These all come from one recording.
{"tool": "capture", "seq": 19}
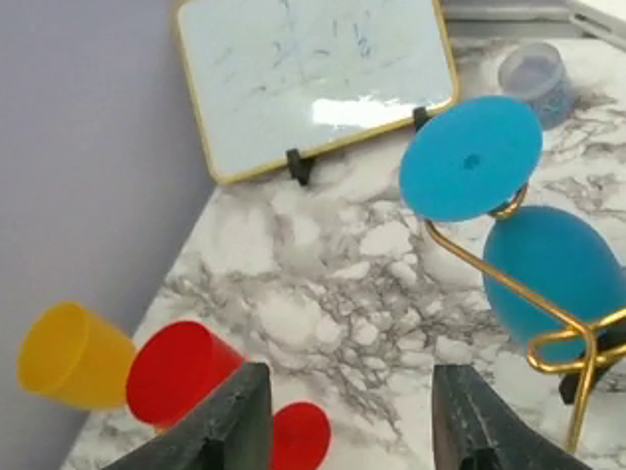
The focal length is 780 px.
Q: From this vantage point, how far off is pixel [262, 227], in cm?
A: 85.6 centimeters.
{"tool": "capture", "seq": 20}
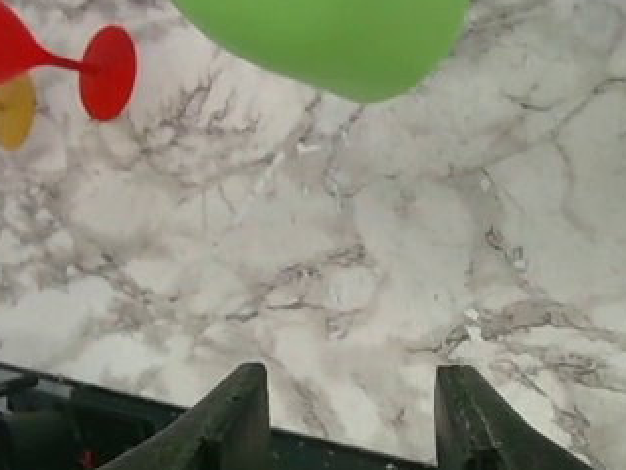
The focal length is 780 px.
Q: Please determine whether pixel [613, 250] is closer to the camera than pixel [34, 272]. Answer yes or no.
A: Yes.
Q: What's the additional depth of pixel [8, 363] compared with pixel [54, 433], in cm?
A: 11.2 centimeters.
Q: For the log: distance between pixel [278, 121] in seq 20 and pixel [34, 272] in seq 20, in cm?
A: 31.0 centimeters.
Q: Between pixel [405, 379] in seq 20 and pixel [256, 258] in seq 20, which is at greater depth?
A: Pixel [256, 258] in seq 20.
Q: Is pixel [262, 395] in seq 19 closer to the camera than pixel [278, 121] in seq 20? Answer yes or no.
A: Yes.
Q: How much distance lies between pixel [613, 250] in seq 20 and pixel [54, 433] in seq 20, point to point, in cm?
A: 44.9 centimeters.
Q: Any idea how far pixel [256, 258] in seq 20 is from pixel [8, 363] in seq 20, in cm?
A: 33.3 centimeters.
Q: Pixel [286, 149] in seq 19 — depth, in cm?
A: 84.4 centimeters.
